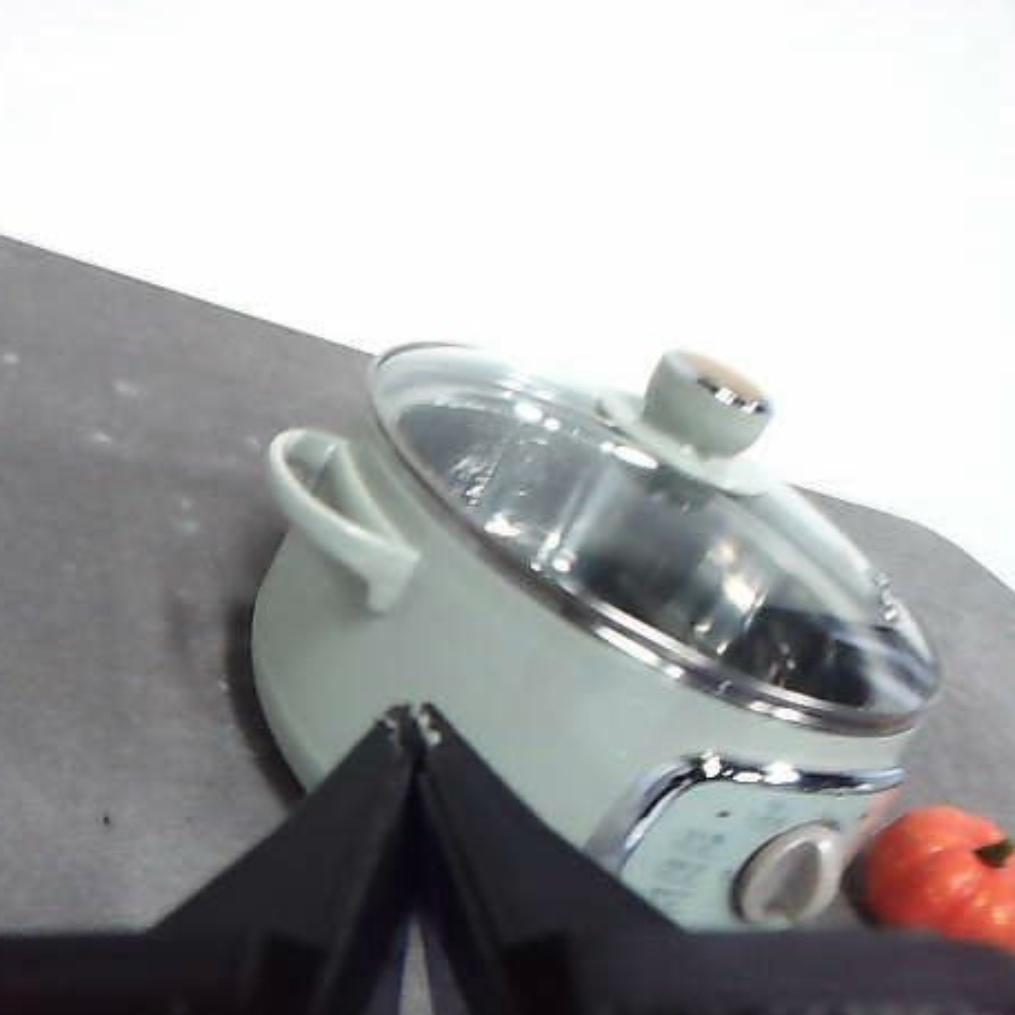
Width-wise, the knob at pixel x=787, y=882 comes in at 1.4 inches.
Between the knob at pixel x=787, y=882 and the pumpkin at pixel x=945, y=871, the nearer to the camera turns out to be the knob.
